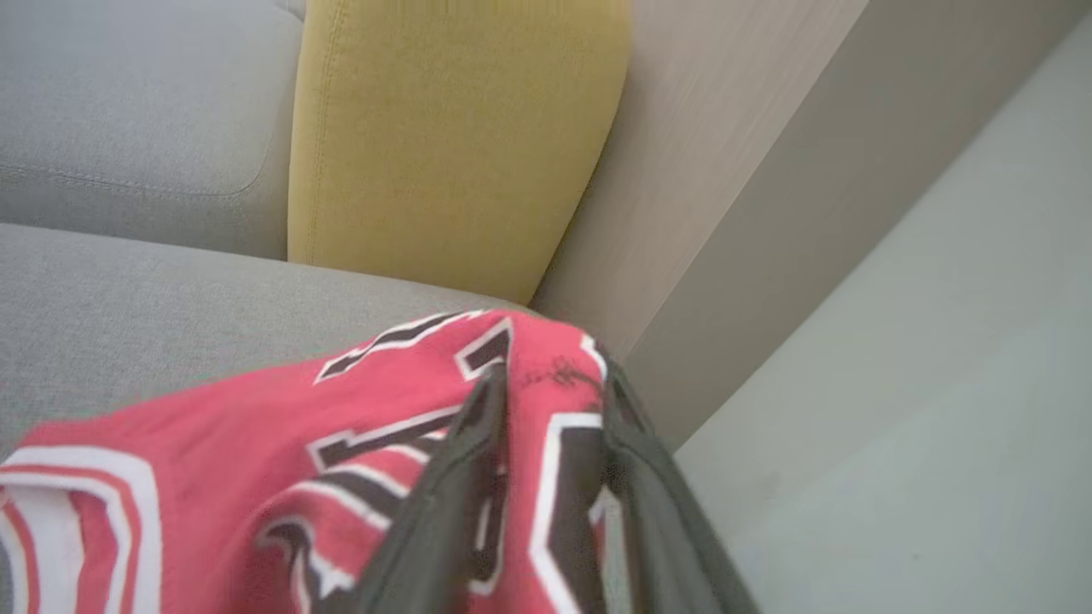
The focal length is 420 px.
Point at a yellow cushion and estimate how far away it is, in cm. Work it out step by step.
Pixel: (452, 136)
Edges: (293, 129), (601, 154)
Span in pixels = √((601 − 293)² + (154 − 129)²) = 309 px
True span ≈ 30.8 cm
Distance from the camera = focal length × true span ÷ span in pixels = 420 × 30.8 ÷ 309 = 41.9 cm
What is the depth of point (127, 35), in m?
0.560
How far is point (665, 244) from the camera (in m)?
0.409
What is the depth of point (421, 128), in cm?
37.8
